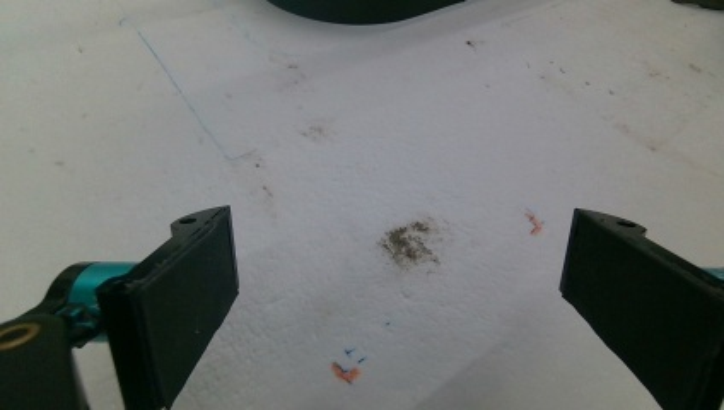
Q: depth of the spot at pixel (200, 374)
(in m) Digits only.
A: 0.12
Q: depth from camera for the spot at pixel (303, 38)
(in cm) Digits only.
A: 23
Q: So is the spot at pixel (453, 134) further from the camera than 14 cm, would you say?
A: yes
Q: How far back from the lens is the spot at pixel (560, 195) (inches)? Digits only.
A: 7
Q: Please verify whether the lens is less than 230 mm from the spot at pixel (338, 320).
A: yes
